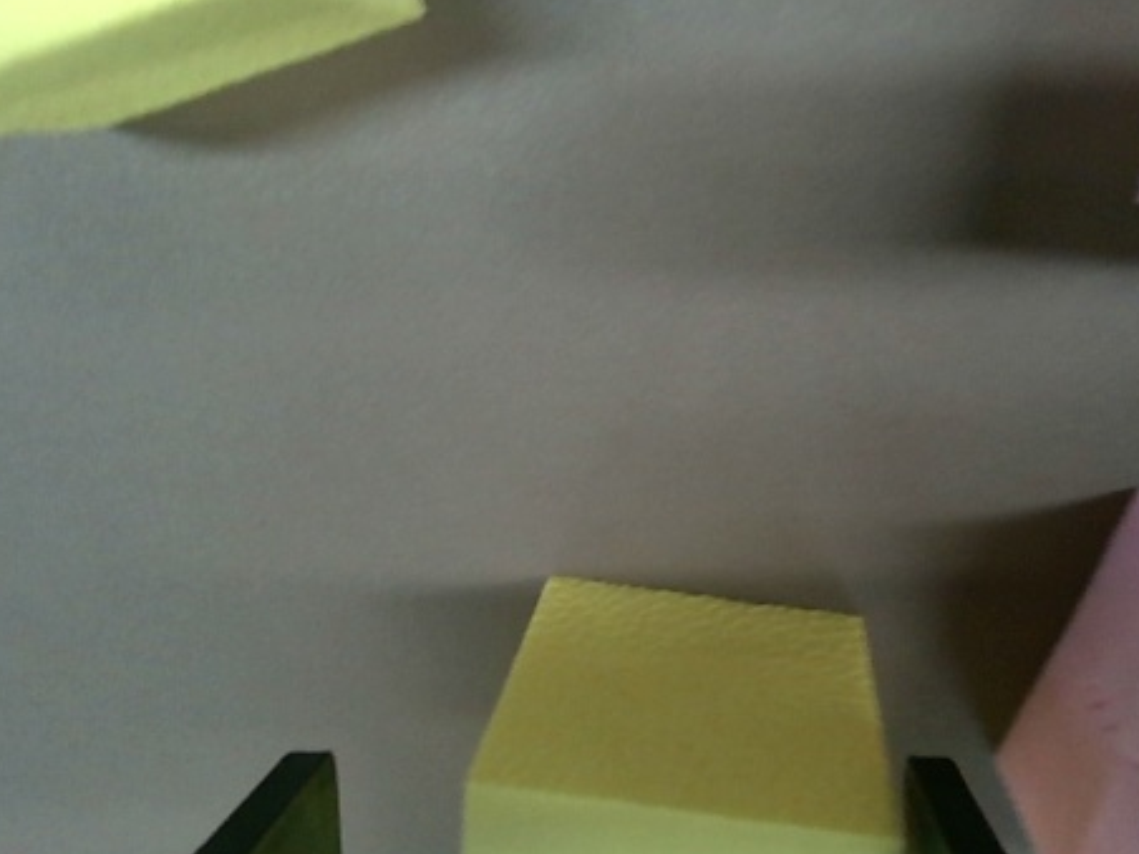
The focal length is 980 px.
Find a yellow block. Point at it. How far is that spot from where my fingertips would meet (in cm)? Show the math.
Where the fingertips would meet: at (619, 813), depth: about 16.4 cm
Yellow block: at (681, 812), depth: about 13.1 cm
Forward = object depth - fingertip depth = 13.1 - 16.4 = -3.3 cm
Right of the fingertips: about 1.0 cm
Down from the fingertips: about -1.3 cm
Straight-line distance = sqrt(forward^2 + right^2 + down^2) = sqrt((-3.3)^2 + 1.0^2 + (-1.3)^2) = 3.7 cm
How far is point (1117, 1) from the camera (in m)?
0.150
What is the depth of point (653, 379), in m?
0.173
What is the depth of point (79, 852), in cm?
21.6
